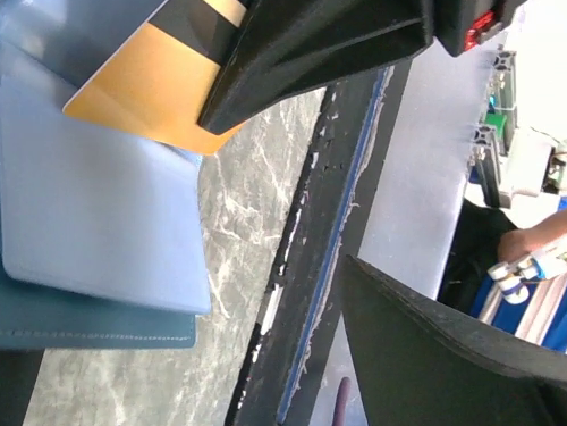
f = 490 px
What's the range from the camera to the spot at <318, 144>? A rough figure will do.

Around 30 centimeters

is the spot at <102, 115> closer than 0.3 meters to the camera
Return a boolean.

True

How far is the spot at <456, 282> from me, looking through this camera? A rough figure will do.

Around 107 centimeters

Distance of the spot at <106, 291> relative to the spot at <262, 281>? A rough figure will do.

Around 16 centimeters

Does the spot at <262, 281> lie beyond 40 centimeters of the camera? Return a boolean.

False

